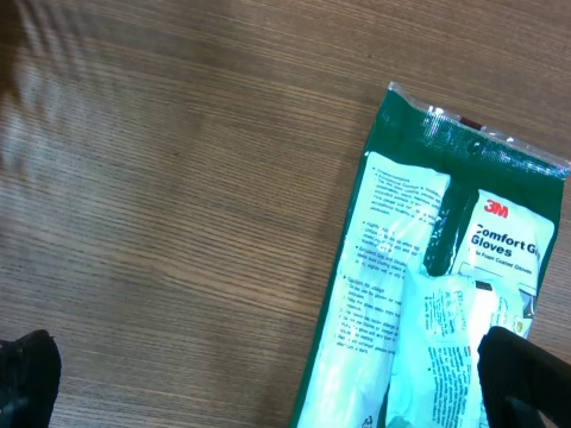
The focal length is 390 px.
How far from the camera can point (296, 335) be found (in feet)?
0.735

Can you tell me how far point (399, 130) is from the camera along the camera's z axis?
0.794 feet

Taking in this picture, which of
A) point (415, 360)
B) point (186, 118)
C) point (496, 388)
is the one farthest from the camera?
point (186, 118)

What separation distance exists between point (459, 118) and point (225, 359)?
0.679ft

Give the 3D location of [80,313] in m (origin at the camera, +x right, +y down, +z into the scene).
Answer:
(-0.112, 0.054, 0.206)

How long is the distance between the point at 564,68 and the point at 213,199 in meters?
0.268

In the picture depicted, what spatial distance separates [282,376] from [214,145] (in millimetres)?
140

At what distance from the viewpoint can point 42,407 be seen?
0.080m

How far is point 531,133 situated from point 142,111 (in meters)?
0.259

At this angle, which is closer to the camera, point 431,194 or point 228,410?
point 228,410

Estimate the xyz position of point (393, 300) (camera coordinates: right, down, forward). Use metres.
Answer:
(0.062, 0.050, 0.222)

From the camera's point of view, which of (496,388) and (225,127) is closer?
(496,388)

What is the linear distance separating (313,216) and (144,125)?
0.114 m

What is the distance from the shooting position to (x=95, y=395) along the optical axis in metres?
0.203

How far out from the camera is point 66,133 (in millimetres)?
218

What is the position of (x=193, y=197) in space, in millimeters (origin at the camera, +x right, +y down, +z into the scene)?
(-54, -9, 225)

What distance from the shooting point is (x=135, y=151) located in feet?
0.731

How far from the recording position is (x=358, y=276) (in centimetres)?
21.9

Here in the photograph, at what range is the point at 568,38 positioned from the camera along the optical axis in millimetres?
285

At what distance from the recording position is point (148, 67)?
0.756 feet

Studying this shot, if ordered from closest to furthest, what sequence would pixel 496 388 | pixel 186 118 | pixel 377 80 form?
pixel 496 388 → pixel 186 118 → pixel 377 80

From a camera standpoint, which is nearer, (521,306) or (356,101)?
(521,306)

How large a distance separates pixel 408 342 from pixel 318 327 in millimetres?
48
